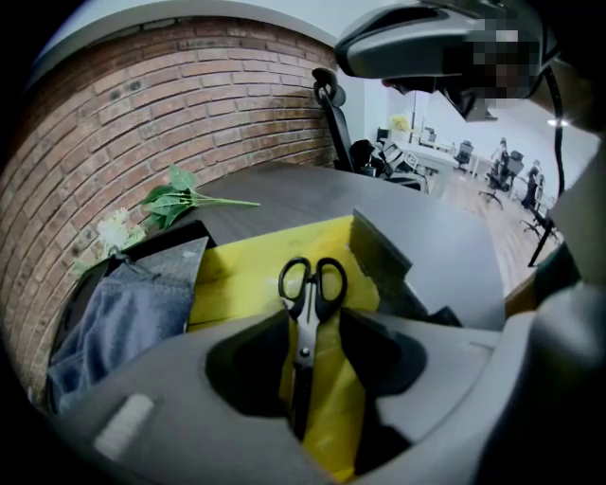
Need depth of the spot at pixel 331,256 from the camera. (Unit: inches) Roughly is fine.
6 inches
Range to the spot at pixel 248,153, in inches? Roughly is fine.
21 inches
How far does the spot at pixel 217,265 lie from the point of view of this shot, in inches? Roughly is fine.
5 inches
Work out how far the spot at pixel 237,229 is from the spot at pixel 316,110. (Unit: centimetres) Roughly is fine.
90 centimetres
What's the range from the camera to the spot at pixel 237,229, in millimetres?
226 millimetres
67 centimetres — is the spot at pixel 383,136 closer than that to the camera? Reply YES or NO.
NO
